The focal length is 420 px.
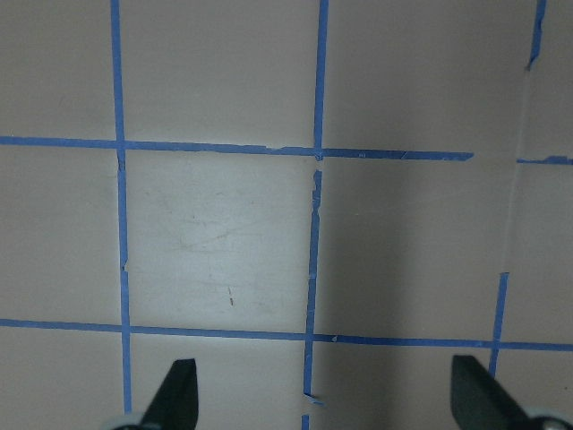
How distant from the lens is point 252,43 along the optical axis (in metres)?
0.48

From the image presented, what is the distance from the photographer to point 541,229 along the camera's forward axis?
20.03 inches

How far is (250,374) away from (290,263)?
0.16 meters

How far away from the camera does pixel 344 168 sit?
501mm

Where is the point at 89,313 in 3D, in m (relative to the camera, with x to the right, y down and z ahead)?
(-0.260, 0.126, 0.542)

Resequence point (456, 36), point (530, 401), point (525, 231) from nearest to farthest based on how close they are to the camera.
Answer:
1. point (456, 36)
2. point (525, 231)
3. point (530, 401)

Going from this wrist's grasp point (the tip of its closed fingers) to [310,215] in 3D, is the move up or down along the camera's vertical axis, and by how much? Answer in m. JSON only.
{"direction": "up", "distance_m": 0.059}

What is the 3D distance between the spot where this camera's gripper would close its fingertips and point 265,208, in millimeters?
361

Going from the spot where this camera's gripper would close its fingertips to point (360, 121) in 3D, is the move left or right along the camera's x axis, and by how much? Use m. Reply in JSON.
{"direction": "right", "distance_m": 0.072}

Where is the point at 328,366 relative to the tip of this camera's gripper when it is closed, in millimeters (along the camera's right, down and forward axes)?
(39, 140, 387)

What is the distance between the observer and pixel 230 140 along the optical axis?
49.8 cm

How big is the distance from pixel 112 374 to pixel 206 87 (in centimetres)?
39.6

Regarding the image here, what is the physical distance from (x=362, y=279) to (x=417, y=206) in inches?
4.50

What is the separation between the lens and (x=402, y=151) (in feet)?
1.63

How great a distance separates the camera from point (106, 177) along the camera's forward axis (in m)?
0.51

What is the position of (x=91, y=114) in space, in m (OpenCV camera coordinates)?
(-0.236, -0.123, 0.497)

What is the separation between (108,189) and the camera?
51.2cm

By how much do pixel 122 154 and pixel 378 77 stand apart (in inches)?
12.55

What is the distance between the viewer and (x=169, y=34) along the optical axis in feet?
1.57

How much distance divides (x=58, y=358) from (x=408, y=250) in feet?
1.58

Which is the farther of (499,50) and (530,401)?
(530,401)

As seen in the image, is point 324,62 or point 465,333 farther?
point 465,333

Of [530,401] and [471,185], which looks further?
[530,401]

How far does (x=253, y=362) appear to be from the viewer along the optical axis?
1.800 ft

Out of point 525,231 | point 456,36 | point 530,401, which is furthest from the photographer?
point 530,401

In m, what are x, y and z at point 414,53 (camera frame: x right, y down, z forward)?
(0.144, -0.187, 0.476)

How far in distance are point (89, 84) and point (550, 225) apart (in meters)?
0.58
